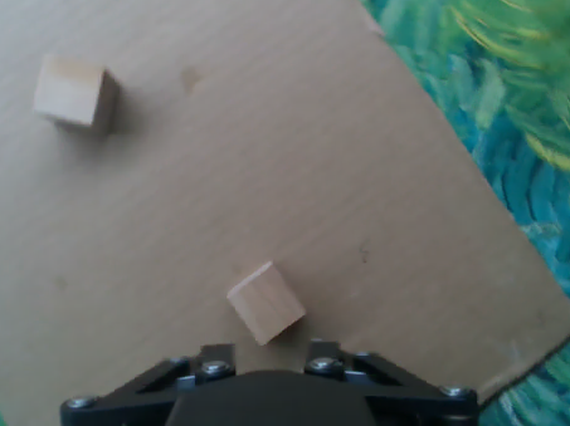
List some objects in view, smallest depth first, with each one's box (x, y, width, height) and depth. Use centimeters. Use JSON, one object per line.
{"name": "wooden cube", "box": [34, 55, 84, 77], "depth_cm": 28.4}
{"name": "wooden cube", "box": [228, 263, 78, 83], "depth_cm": 28.5}

